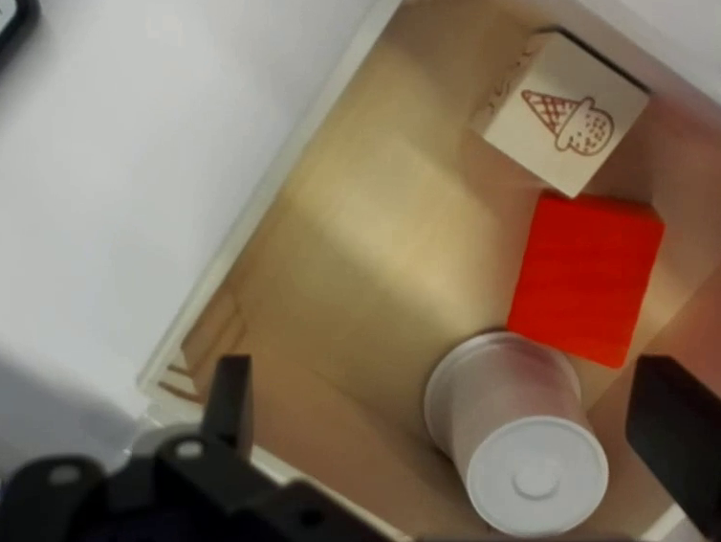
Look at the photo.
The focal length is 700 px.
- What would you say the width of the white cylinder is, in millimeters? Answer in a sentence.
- The white cylinder has a width of 40 millimetres.
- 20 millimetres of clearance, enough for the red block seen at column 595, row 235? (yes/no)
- No
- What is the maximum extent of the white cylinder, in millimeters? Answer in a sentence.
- The actual length of the white cylinder is close to 63 millimetres.
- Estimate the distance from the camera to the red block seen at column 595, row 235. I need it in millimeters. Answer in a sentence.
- Seen from the camera, the red block seen at column 595, row 235 lies at a depth of 198 millimetres.
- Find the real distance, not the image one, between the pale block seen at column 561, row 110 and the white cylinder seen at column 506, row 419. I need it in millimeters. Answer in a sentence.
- The direct distance between the pale block seen at column 561, row 110 and the white cylinder seen at column 506, row 419 works out to 82 millimetres.
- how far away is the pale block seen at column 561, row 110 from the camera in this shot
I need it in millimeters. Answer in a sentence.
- The pale block seen at column 561, row 110 has a depth from the camera of 179 millimetres.
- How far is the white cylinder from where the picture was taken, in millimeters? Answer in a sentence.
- The white cylinder lies at roughly 188 millimetres from the camera.
